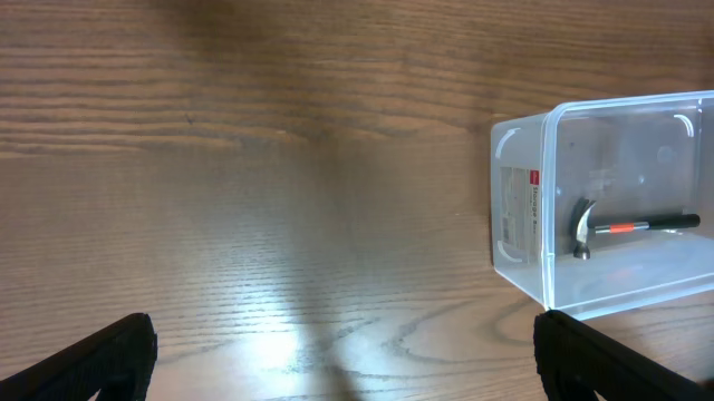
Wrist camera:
Is the target, the container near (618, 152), left or right of where the fingers are?
=> right
Along the tool's pointing axis, how far past the tip is the container?
=> around 33.0 cm
